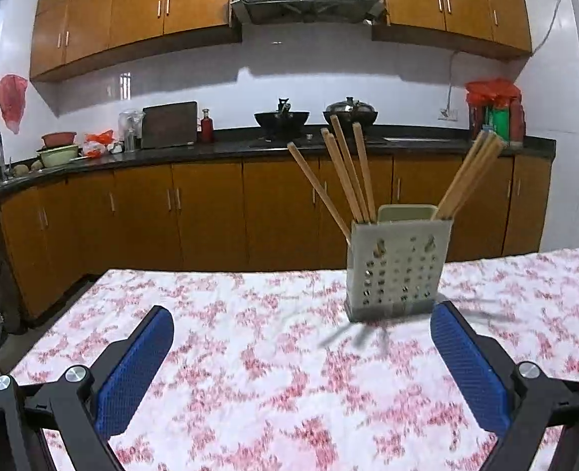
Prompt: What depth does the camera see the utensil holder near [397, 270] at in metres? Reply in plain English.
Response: The depth is 0.38 m.

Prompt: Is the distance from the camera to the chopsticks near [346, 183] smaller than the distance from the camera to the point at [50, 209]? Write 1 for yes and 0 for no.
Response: 1

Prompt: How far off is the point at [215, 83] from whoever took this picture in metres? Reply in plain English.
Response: Maybe 1.88 m.

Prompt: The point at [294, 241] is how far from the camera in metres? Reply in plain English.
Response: Depth: 1.64 m.

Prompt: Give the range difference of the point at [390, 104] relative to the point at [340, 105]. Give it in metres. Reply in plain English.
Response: The gap is 0.30 m.

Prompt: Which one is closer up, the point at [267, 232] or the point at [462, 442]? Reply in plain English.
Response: Closer: the point at [462, 442]

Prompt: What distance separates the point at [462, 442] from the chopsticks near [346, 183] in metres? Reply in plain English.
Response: Approximately 0.29 m.

